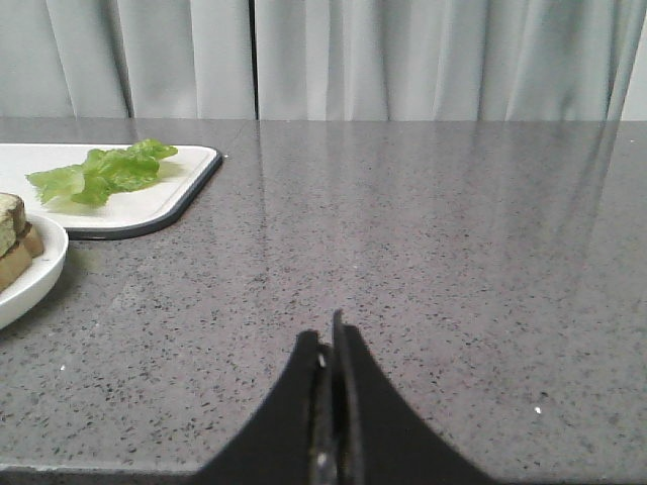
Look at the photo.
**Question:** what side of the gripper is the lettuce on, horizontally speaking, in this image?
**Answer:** left

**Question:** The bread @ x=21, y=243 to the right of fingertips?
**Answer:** no

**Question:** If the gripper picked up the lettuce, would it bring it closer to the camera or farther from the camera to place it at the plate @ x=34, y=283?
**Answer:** closer

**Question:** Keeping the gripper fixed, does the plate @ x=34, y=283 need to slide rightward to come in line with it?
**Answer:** yes

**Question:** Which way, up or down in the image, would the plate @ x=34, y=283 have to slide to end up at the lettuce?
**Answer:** up

